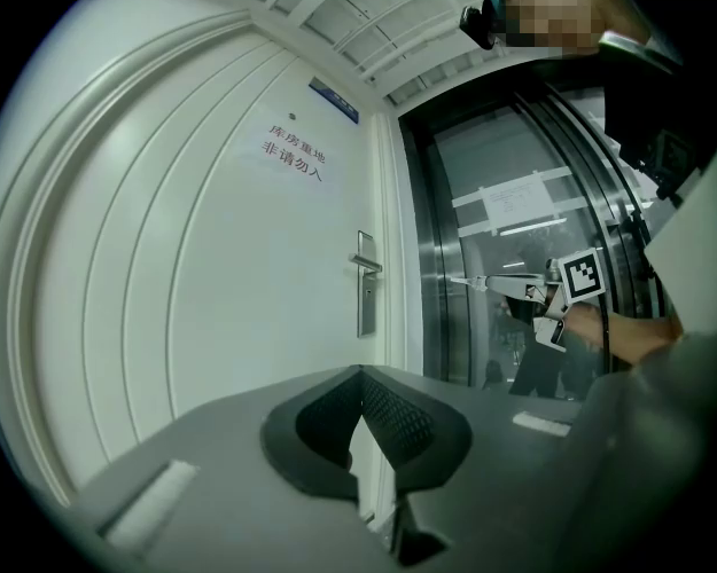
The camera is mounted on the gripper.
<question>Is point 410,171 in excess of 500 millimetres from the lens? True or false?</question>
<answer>true</answer>
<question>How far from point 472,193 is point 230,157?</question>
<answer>1039 millimetres</answer>
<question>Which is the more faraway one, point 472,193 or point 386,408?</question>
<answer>point 472,193</answer>
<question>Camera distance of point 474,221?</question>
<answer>744 millimetres</answer>
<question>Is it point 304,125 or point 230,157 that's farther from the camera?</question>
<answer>point 304,125</answer>
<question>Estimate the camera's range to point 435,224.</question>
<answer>857 millimetres</answer>
